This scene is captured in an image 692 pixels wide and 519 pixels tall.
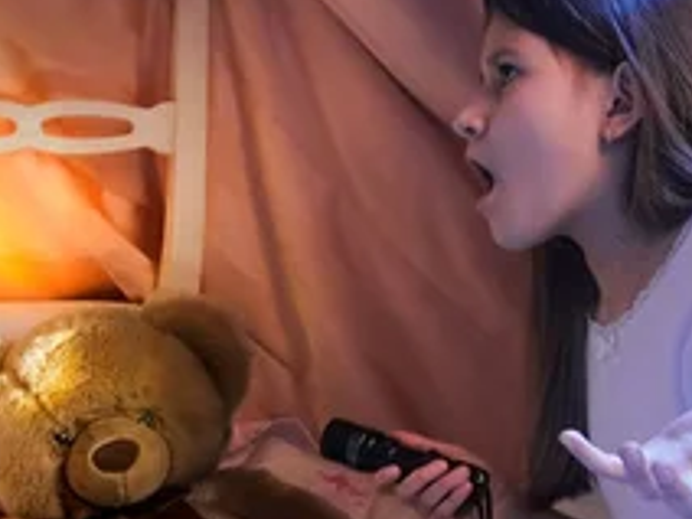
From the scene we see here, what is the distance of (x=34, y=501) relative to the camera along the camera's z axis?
1.22m

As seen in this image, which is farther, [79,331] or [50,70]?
[50,70]

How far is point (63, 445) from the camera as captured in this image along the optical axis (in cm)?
123

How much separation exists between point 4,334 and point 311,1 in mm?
489

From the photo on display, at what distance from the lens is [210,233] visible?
1671 millimetres

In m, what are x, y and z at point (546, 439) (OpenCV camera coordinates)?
(0.13, 0.12, 1.03)

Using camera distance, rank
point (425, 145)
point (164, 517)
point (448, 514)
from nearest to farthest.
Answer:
point (448, 514) → point (164, 517) → point (425, 145)

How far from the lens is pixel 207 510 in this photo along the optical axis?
50.2 inches

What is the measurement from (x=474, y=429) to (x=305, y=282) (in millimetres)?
247

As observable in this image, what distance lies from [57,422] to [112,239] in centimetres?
47

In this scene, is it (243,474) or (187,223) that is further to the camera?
(187,223)

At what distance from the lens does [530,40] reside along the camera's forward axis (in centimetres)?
93

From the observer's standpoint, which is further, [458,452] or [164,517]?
[164,517]

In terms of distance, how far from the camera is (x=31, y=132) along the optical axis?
1.62 m

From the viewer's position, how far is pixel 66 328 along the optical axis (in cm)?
128

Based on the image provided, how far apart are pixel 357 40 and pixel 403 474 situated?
29.4 inches

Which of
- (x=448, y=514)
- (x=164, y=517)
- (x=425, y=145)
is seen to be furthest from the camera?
(x=425, y=145)

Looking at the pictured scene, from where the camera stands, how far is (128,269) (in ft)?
5.49

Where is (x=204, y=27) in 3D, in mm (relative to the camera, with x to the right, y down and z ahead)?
(-159, -257, 1666)

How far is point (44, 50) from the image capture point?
1.68 m

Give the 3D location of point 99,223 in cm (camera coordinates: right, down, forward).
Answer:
(-28, -4, 168)

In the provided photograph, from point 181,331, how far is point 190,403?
80 mm

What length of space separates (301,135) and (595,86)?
781 mm
